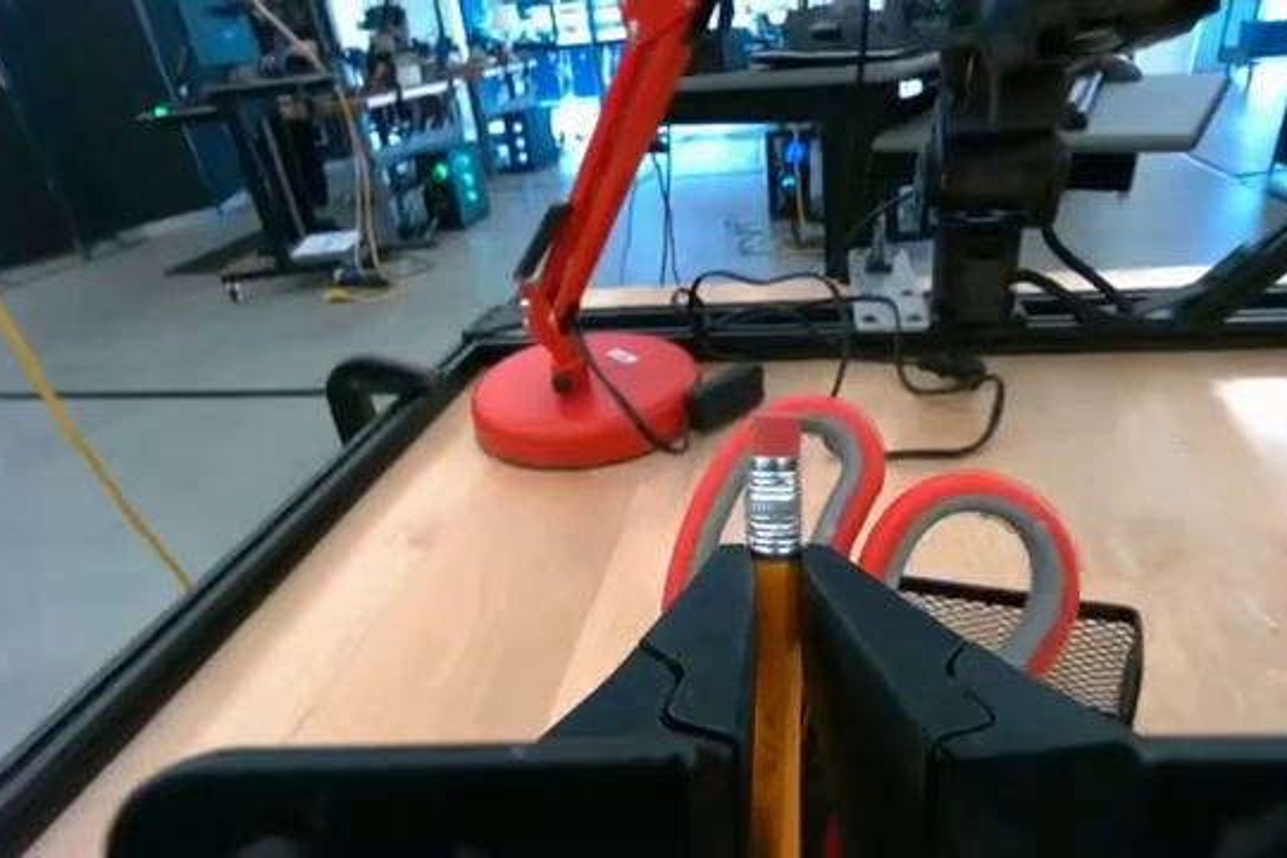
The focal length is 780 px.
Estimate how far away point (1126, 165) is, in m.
0.828
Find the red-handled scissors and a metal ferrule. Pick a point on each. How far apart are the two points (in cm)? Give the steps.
Red-handled scissors: pixel (956, 492), depth ≈ 12.3 cm
Metal ferrule: pixel (775, 468), depth ≈ 10.3 cm
Gap across the image ≈ 3.1 cm
Depth gap = 12.3 − 10.3 = 2.0 cm
Distance = √(gap across the image² + depth gap²) = √(3.1² + 2.0²) = 3.7 cm
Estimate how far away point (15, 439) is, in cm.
249.4
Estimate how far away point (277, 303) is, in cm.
355.0
